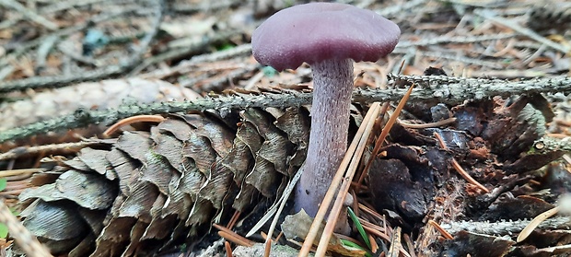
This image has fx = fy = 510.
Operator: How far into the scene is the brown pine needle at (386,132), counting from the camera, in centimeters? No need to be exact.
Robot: 15
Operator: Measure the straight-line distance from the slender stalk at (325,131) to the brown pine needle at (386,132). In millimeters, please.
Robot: 20
